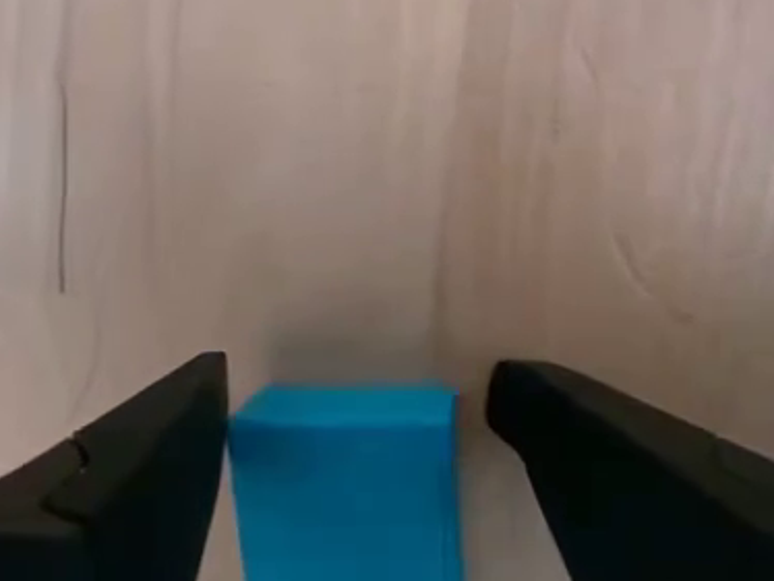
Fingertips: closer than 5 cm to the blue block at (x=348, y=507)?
yes
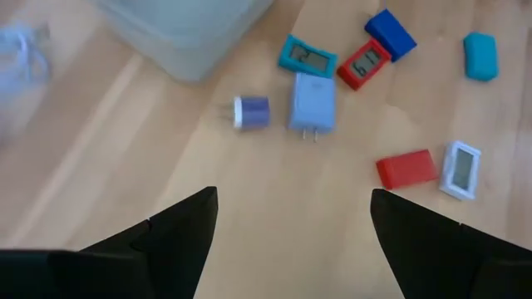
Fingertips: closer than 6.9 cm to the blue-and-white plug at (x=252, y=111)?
no
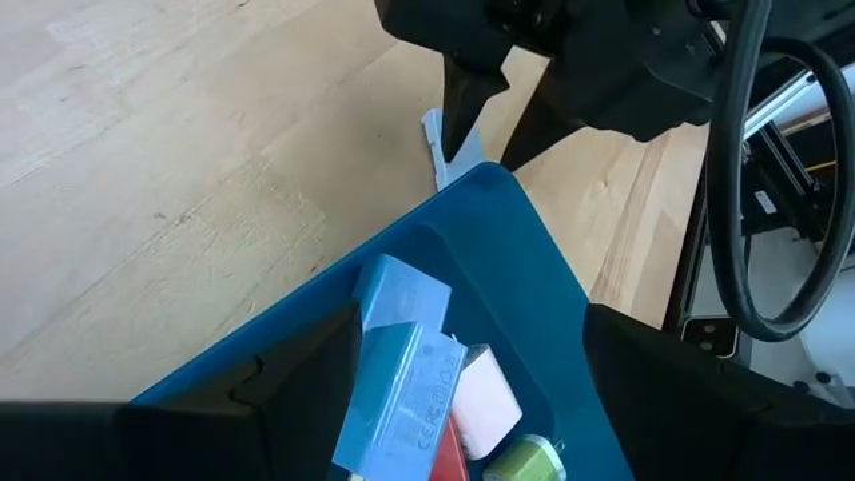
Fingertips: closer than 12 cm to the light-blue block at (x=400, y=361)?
yes
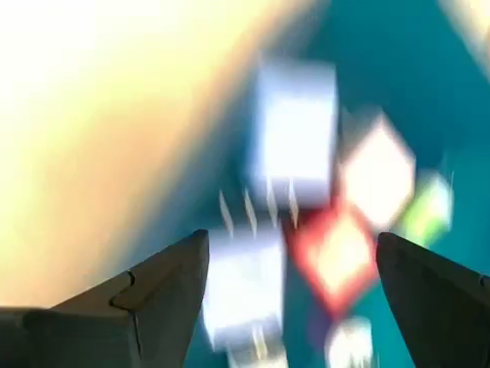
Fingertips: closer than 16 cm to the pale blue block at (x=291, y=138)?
yes
